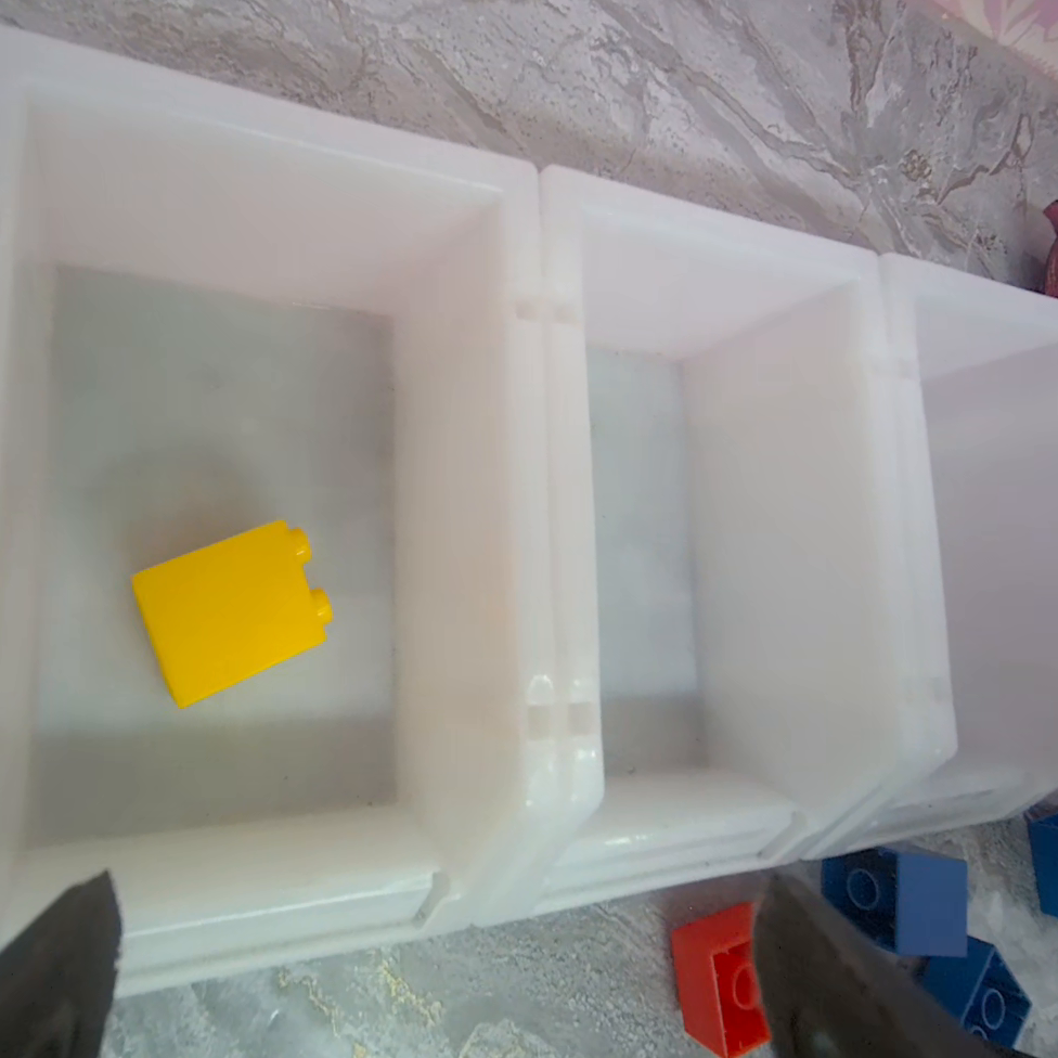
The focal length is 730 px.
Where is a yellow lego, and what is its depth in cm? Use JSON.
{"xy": [231, 608], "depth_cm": 18.0}
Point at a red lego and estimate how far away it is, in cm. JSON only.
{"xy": [715, 942], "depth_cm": 24.1}
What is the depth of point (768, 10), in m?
0.34
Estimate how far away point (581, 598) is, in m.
0.17
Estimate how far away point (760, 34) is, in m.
0.34
